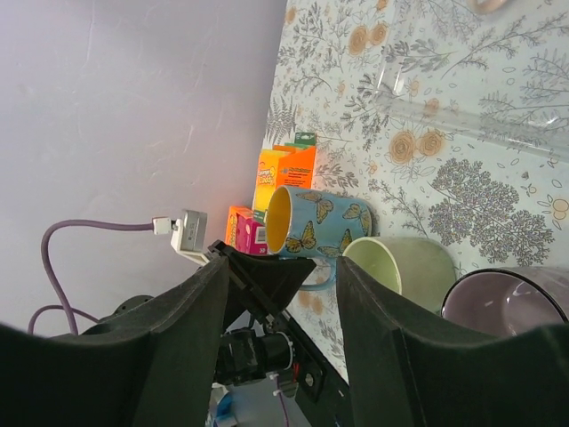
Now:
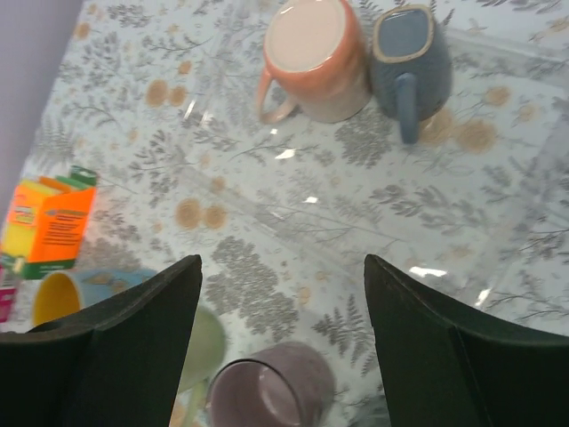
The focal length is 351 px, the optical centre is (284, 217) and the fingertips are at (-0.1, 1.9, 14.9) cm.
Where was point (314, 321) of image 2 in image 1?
out of view
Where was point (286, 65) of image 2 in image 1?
out of view
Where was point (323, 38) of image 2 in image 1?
out of view
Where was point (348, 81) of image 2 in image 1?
out of view
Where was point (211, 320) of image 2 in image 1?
[438, 251]
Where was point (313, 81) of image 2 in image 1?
out of view
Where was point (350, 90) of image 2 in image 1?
out of view
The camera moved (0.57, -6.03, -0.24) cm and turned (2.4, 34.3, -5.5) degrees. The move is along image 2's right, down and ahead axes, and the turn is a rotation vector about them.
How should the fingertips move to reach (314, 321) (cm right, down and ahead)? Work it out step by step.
Same point in image 1: out of view, so can't triangulate
Depth by eye ≈ 34.9 cm
Right of the camera = (x − centre x) × depth ÷ focal length = (314 − 284) × 34.9 ÷ 351 = 3.0 cm
Down from the camera = (y − centre y) × depth ÷ focal length = (321 − 217) × 34.9 ÷ 351 = 10.3 cm
From the fingertips = (right, down, depth) − fingertips = (3.0, 10.3, 34.9) − (-0.1, 1.9, 14.9) = (3.1, 8.4, 20.0) cm
Between the fingers? no
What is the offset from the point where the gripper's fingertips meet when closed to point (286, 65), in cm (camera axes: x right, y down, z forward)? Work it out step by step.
Same point in image 1: out of view, so can't triangulate
Depth by eye ≈ 28.7 cm
Right of the camera = (x − centre x) × depth ÷ focal length = (286 − 284) × 28.7 ÷ 351 = 0.2 cm
Down from the camera = (y − centre y) × depth ÷ focal length = (65 − 217) × 28.7 ÷ 351 = -12.4 cm
From the fingertips = (right, down, depth) − fingertips = (0.2, -12.4, 28.7) − (-0.1, 1.9, 14.9) = (0.3, -14.3, 13.8) cm
Between the fingers? no
